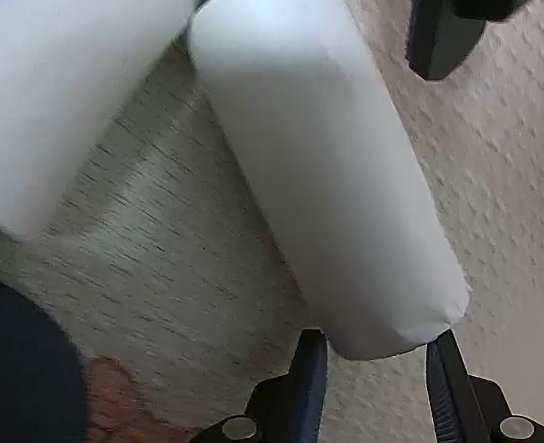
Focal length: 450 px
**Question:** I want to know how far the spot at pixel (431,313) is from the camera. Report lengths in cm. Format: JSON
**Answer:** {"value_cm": 10.1}

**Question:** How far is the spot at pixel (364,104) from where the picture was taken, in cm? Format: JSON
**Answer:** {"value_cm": 9.0}

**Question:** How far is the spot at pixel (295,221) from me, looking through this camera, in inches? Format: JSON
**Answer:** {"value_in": 3.9}

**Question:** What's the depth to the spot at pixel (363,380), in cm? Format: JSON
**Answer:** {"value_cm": 13.7}

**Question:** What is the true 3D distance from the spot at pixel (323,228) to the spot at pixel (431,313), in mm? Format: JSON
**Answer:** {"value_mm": 34}

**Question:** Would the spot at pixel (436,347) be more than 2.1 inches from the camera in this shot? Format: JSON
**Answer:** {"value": true}

